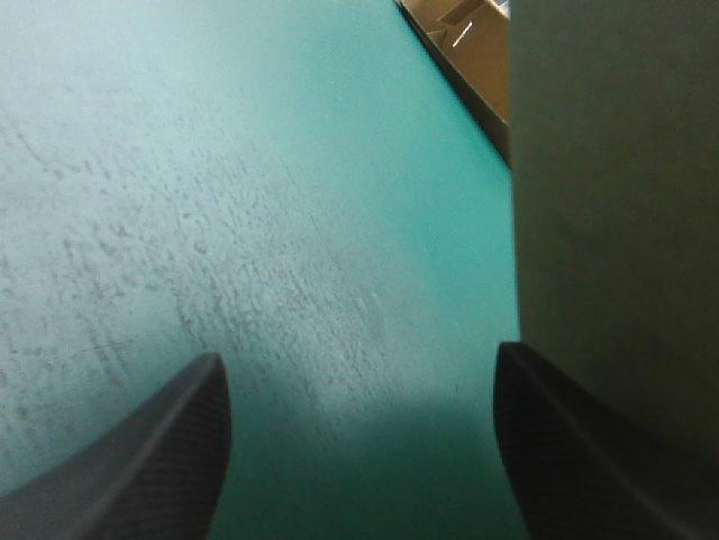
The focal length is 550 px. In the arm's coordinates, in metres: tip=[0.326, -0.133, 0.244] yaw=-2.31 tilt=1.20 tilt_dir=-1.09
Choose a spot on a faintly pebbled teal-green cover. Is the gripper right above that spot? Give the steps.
Faintly pebbled teal-green cover: pixel (281, 224)
Going straight down, the gripper lands: below the image
Error right in the image: about 0.092 m
Error up in the image: about 0.235 m
Image right, in the arm's axes = (cos(yaw), sin(yaw)) = (cos(-2.31), sin(-2.31)) = (-0.674, -0.739)
Image up, in the arm's axes = (-sin(yaw), cos(yaw)) = (0.739, -0.674)
Move = error right * image right + error up * image up = 0.092 * (-0.674, -0.739) + 0.235 * (0.739, -0.674) = (0.112, -0.226) m
New position = tip + move = (0.326, -0.133) + (0.112, -0.226) = (0.438, -0.359) m
Distance to move = sqrt(0.112^2 + (-0.226)^2) = 0.252 m
Lined up (within 0.02 m)? 0.252 >= 0.02, so no
